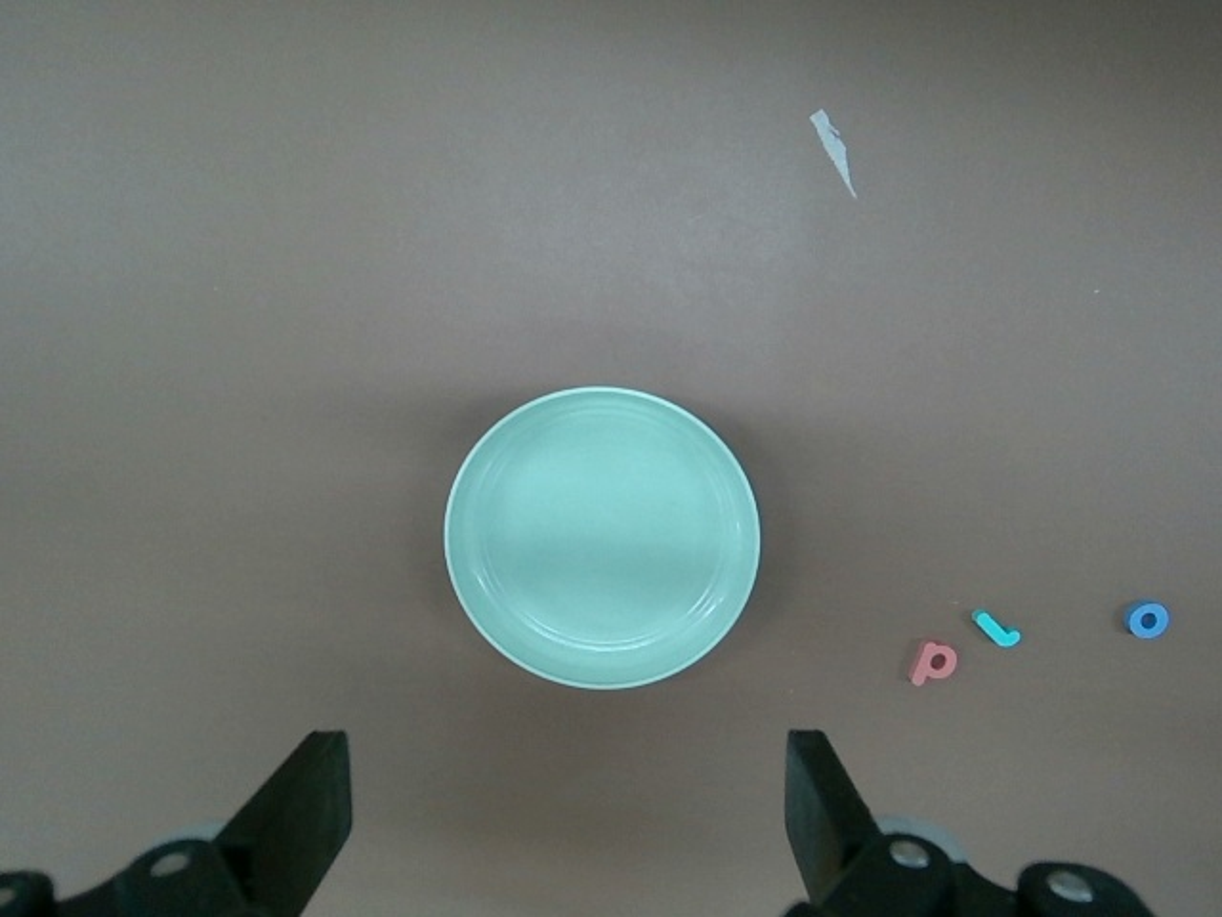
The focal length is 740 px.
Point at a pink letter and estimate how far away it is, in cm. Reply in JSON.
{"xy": [936, 660], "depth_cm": 49.8}
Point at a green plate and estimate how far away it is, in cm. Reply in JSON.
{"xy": [604, 520], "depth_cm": 48.2}
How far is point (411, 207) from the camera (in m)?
0.45
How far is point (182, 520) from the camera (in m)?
0.50
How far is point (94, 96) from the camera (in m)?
0.45
